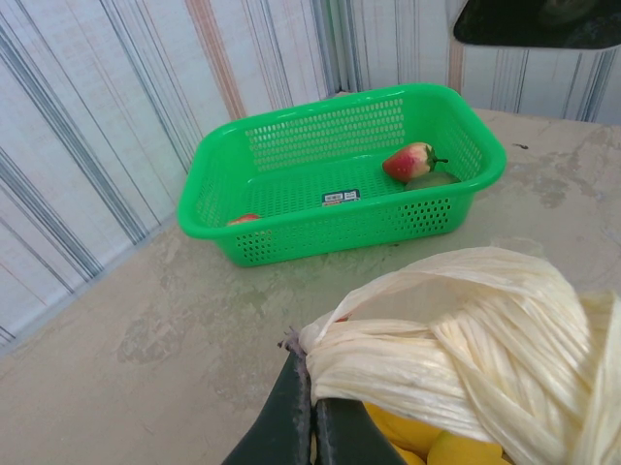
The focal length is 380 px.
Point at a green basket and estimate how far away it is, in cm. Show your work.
Position in the image: (291, 228)
Endpoints: (180, 201), (502, 146)
Span in the image = √((502 - 180)² + (201 - 146)²) = 327 px
Real span ≈ 37.4 cm
Depth = focal length · real span / span in the image = 380 · 37.4 / 327 = 43.5 cm
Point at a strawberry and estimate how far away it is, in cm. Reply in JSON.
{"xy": [409, 159], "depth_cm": 50.6}
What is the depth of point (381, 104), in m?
0.57
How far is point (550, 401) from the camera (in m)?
0.07
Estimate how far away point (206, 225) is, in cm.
46.9
